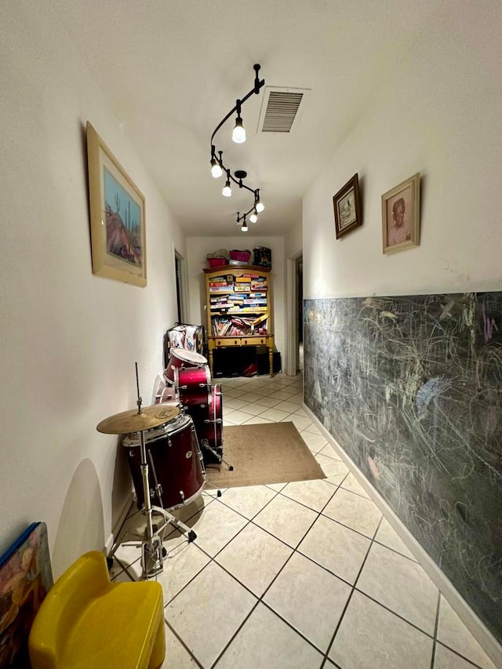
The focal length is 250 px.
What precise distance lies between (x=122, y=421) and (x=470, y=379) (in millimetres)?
1468

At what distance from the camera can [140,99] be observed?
4.76 feet

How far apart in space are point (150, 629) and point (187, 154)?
8.74 ft

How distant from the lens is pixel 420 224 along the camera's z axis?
1.22 metres

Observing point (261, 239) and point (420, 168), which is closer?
point (420, 168)

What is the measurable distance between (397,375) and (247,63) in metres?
1.81

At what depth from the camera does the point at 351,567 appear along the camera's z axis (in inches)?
49.5

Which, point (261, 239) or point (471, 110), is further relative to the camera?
point (261, 239)

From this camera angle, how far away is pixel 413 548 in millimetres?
1303

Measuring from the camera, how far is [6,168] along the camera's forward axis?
75 cm

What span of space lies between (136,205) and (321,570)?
8.16 feet

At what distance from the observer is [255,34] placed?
112cm

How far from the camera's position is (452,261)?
41.9 inches

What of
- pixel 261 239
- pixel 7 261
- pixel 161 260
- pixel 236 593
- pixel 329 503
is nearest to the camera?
pixel 7 261

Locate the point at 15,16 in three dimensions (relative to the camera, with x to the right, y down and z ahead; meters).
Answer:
(-0.74, -1.00, 0.79)

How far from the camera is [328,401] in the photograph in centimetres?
240

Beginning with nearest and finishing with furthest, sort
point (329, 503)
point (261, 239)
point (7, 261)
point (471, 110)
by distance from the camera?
point (7, 261), point (471, 110), point (329, 503), point (261, 239)

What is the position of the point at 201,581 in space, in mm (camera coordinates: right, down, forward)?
(-240, 1192, 1209)

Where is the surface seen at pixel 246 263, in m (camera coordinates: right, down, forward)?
(-0.08, -1.26, 4.46)

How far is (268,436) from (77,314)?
2.04 meters

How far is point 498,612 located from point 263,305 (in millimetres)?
4004

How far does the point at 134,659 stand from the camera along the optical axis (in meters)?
0.70

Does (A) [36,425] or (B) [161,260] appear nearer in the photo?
(A) [36,425]
